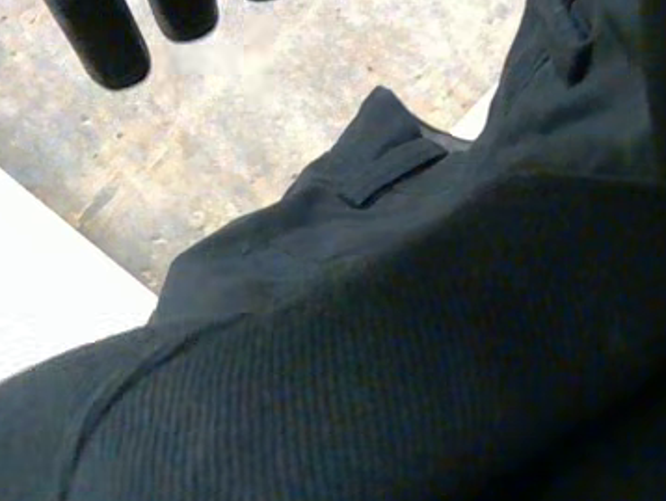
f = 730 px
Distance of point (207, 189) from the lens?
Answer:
18.9 in
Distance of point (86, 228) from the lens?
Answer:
18.8 in
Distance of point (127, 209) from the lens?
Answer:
18.8 in
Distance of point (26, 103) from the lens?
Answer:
18.1 in
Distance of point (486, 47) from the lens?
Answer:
18.6 in
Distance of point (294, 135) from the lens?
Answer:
18.7 in
